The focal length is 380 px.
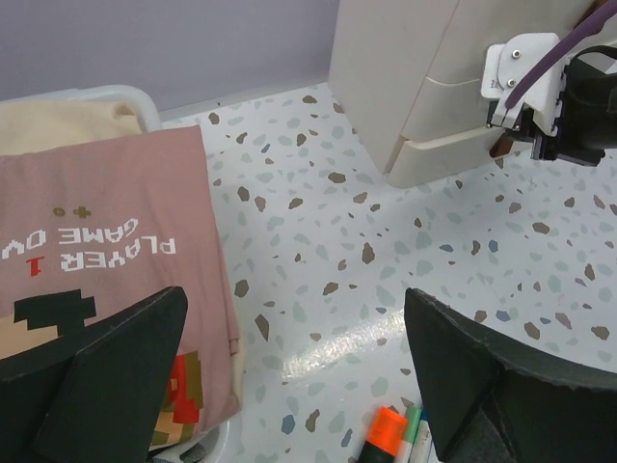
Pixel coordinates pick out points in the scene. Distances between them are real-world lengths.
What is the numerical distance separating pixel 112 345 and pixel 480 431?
0.089 meters

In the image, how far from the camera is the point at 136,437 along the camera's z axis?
0.106 meters

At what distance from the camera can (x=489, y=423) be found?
0.257 feet

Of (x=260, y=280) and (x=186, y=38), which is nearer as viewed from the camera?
(x=260, y=280)

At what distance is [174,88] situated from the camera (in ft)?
1.534

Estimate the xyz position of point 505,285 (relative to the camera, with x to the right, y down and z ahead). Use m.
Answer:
(0.211, 0.056, 0.412)

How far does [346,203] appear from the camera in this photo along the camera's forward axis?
0.439 metres

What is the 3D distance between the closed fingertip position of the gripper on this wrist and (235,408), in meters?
0.122

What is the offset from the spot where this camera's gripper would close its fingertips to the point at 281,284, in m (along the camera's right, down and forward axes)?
(-0.026, 0.027, 0.242)

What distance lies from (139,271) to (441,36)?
284mm

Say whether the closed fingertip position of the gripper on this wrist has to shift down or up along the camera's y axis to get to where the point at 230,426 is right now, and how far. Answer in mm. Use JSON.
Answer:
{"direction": "down", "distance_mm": 98}

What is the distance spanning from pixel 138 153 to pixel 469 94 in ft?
0.969

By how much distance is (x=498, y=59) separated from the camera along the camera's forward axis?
26.2 cm

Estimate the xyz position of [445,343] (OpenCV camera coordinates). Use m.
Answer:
(0.036, 0.030, 0.103)

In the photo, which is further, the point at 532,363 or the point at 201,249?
the point at 201,249

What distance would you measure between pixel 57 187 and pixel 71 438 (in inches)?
9.64

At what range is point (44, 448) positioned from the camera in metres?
0.070

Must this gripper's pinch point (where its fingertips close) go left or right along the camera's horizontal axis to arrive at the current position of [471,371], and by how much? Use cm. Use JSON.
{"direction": "right", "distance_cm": 4.5}

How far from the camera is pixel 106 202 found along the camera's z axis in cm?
27.7

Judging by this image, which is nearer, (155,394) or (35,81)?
(155,394)

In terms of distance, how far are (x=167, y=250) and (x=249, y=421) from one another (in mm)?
175

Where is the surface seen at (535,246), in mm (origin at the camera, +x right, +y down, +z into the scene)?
(259, 14, 436)

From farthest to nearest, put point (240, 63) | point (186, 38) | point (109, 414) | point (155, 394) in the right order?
point (240, 63)
point (186, 38)
point (155, 394)
point (109, 414)

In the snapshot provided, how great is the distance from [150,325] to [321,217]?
0.322 metres

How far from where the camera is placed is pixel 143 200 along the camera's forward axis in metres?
0.283

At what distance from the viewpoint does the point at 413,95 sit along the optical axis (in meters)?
0.349

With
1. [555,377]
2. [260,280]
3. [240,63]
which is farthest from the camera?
[240,63]
